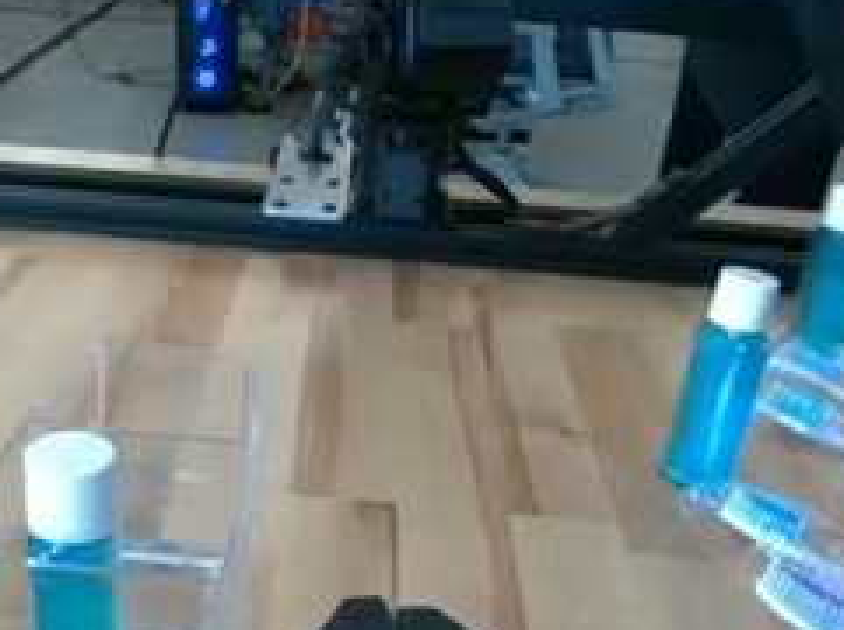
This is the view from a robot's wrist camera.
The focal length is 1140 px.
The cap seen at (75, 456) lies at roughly 0.28 meters from the camera.
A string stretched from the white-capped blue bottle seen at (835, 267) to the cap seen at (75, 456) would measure 0.48 meters.
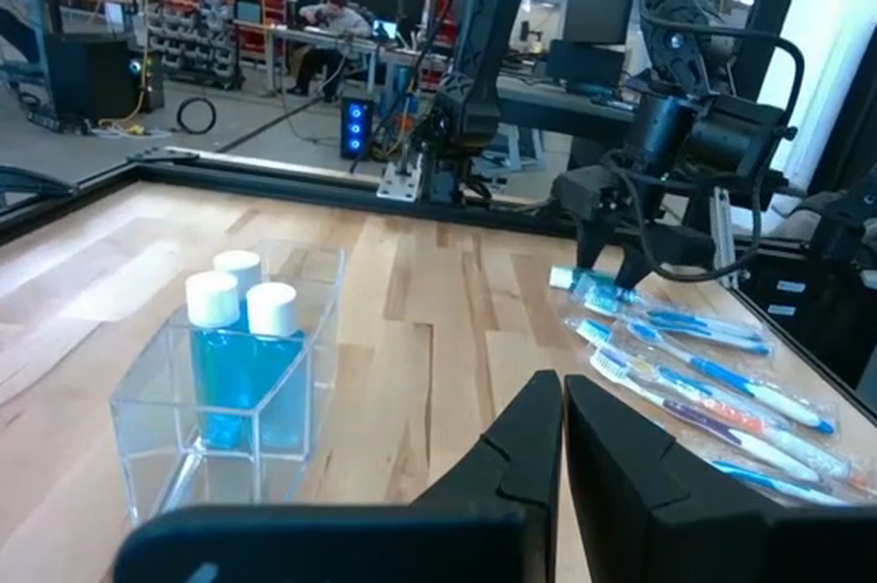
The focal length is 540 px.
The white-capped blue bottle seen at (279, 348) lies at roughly 0.27 meters from the camera.
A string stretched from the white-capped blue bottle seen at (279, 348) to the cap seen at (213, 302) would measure 0.04 meters.
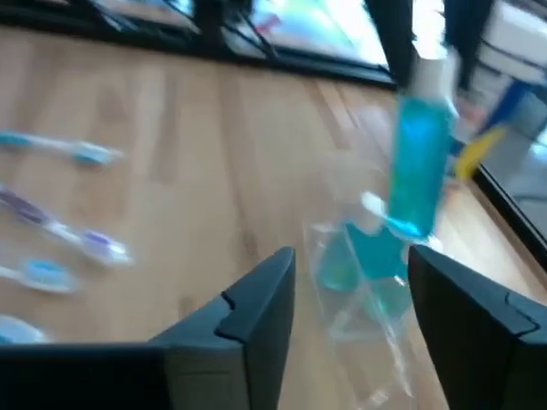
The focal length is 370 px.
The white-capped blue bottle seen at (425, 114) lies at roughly 0.16 meters from the camera.
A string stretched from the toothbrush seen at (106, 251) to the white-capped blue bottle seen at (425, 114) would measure 0.24 meters.
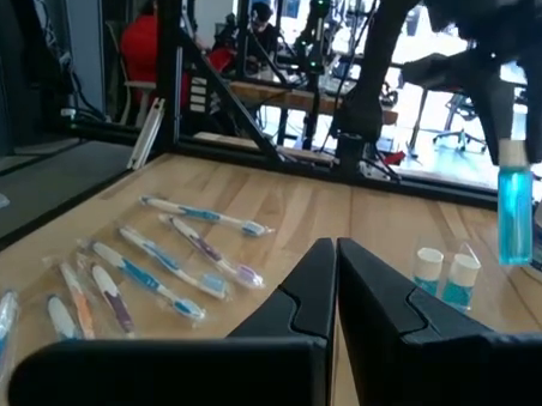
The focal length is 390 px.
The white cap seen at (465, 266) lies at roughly 0.32 meters from the camera.
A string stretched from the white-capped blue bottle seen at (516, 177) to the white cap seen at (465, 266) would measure 0.09 meters.
